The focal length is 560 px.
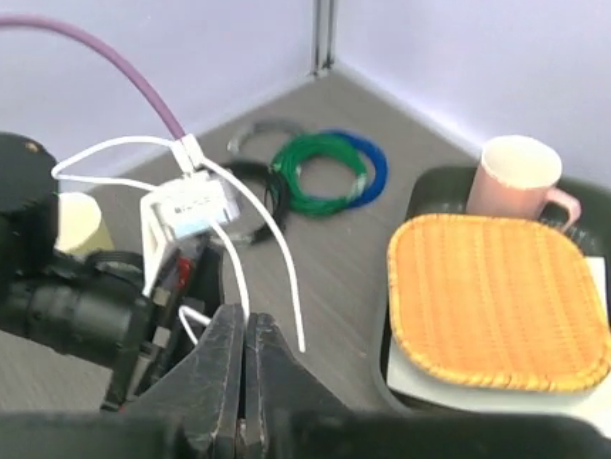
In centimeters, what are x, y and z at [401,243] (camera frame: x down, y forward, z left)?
(1.5, 58.4, -9.7)

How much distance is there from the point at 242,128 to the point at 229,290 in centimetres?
28.8

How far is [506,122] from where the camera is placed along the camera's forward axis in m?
0.772

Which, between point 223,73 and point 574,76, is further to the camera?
point 223,73

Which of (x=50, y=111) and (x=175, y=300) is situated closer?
(x=175, y=300)

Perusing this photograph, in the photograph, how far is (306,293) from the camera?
637 mm

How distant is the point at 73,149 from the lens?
773 millimetres

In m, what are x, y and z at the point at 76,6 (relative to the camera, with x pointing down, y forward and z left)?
(-0.271, 0.663, 0.279)

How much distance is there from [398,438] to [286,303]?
599 millimetres

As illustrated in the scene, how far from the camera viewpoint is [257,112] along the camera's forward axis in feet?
2.826

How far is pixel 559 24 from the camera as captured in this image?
65.8 cm

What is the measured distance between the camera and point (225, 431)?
0.225ft

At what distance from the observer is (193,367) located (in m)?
0.098

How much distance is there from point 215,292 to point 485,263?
329 mm

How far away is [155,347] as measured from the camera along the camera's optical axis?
0.956ft

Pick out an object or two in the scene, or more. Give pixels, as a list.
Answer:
- thin white cable strand (293, 279)

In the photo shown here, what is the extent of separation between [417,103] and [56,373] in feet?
2.071

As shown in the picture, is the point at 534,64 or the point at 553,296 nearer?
the point at 553,296
